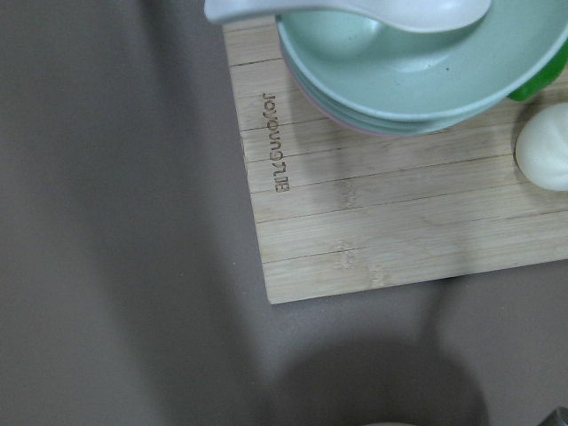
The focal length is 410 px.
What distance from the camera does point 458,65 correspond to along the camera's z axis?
0.701 ft

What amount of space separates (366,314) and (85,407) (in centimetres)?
24.3

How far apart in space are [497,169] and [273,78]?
0.571ft

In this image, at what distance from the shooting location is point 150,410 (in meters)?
0.34

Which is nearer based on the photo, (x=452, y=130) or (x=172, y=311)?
(x=452, y=130)

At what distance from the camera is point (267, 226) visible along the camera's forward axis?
30.2 centimetres

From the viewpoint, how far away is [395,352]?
0.34m

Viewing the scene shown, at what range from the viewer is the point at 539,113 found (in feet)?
0.92

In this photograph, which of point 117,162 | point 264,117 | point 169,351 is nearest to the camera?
point 264,117

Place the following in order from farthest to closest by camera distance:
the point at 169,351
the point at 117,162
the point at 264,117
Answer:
the point at 169,351
the point at 117,162
the point at 264,117

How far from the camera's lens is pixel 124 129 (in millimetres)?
307

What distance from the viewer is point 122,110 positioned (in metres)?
0.30

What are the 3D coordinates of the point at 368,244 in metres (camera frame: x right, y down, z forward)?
(0.062, 0.024, 0.304)

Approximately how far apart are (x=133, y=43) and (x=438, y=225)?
26.1 cm

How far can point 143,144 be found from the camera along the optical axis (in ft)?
1.01

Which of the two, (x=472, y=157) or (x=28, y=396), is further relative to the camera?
(x=28, y=396)

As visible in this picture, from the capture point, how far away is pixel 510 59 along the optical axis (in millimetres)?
187

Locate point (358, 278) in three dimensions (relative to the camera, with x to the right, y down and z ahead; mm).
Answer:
(55, 50, 308)

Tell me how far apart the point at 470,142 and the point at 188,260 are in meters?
0.23

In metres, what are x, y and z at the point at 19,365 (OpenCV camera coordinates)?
(-0.216, 0.125, 0.332)

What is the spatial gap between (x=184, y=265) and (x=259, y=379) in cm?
11.2

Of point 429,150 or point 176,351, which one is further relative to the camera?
point 176,351
